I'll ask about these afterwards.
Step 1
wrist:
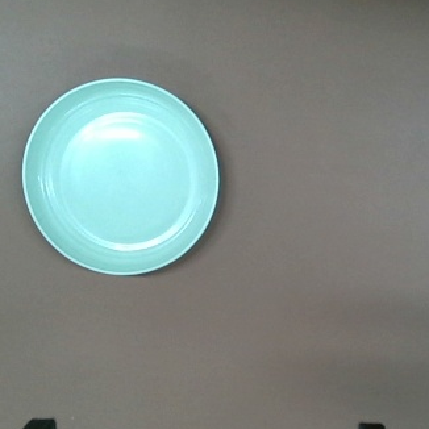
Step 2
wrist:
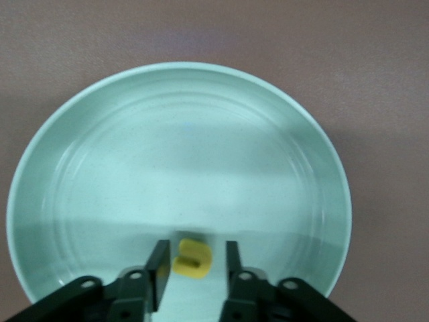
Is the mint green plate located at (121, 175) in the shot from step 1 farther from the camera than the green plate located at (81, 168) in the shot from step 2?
yes

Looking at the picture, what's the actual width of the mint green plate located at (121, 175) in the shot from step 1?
20.0 centimetres

